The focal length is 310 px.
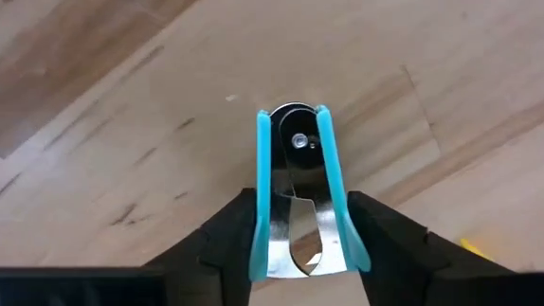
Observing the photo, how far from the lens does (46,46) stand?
0.075 m

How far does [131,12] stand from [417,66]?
7.9 cm

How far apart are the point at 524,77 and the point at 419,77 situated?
0.119ft

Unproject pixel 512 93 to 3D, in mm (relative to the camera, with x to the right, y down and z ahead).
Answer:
(78, -19, 99)

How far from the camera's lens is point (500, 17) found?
0.279 ft

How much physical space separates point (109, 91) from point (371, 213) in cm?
7.8

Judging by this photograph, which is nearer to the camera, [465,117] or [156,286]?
[156,286]

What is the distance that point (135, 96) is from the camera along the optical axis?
0.084 metres

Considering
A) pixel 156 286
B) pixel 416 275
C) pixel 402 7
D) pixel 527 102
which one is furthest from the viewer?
pixel 527 102

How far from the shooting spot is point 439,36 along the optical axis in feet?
0.281

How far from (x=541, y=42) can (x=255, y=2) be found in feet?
0.282

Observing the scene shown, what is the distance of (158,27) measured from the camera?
0.248 feet

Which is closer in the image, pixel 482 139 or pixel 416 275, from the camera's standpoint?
pixel 416 275

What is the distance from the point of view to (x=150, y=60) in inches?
3.13

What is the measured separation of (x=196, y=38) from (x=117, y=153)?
1.67 inches

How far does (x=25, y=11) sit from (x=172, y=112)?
0.130ft

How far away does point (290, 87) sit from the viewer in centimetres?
8.8

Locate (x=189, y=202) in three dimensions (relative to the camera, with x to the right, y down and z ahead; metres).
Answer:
(-0.029, 0.017, 0.105)

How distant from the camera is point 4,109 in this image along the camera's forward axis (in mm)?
81

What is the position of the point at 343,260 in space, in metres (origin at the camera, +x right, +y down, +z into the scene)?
(0.024, 0.036, 0.103)

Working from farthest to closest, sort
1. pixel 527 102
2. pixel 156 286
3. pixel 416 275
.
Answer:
pixel 527 102
pixel 416 275
pixel 156 286

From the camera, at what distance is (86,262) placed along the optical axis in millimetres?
115

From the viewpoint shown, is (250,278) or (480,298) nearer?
(480,298)
